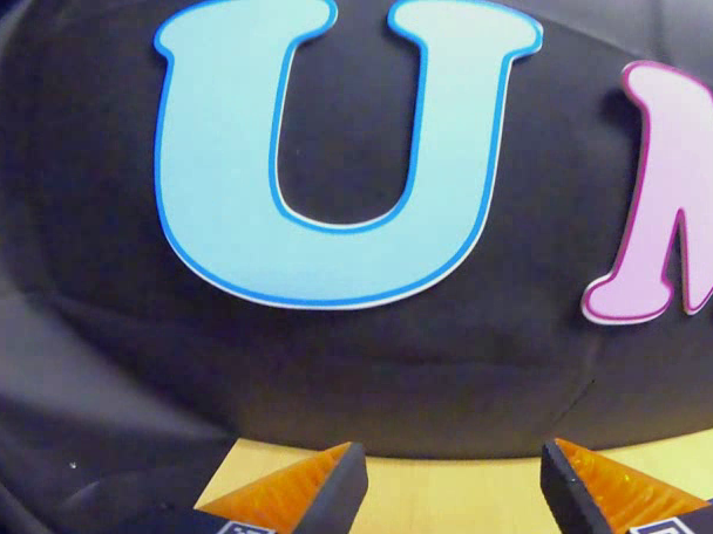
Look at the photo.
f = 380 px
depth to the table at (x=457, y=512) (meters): 0.391
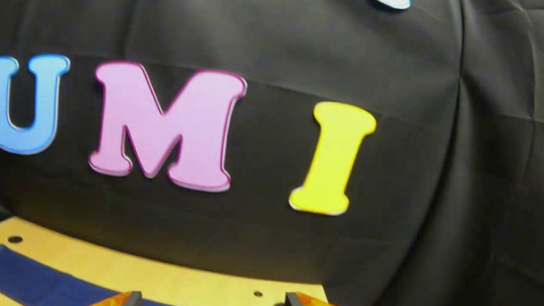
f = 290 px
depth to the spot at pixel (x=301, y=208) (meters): 0.714
